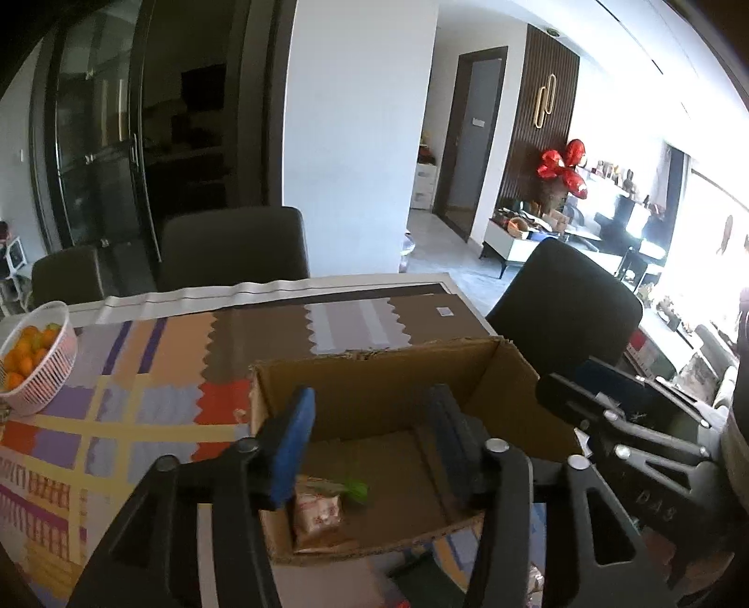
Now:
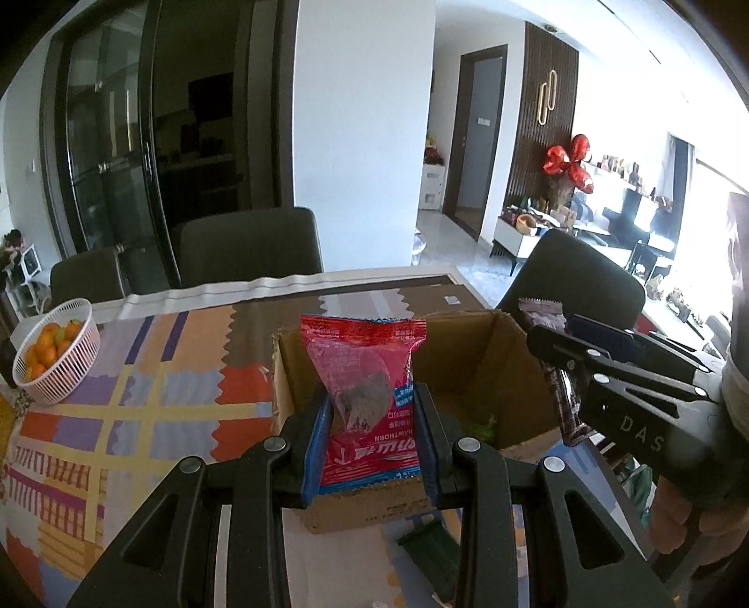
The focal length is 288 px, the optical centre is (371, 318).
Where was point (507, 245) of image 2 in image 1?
[497, 248]
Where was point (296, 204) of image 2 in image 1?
[284, 201]
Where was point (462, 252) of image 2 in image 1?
[451, 252]
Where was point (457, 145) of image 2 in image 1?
[450, 144]
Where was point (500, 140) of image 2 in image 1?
[494, 142]
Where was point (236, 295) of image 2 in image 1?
[217, 301]
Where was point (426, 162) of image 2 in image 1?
[419, 161]
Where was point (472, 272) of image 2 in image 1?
[460, 274]
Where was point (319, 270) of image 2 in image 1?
[305, 275]
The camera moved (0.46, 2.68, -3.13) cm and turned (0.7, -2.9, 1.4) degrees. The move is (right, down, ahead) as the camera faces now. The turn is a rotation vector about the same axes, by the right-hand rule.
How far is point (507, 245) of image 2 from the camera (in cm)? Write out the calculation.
Same point in image 1: (497, 248)
Lens distortion: too large to triangulate
Depth ≈ 218.9 cm
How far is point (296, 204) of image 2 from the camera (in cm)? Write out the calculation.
Same point in image 1: (284, 201)
Lens distortion: too large to triangulate
Depth ≈ 119.9 cm
